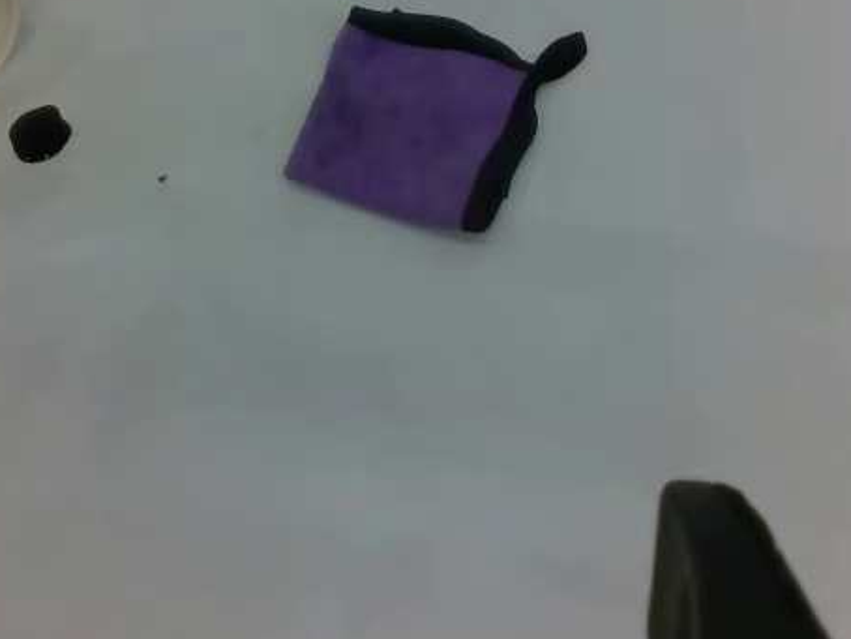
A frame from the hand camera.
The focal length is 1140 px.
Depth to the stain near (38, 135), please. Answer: About 61 cm
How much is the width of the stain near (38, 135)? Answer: About 3 cm
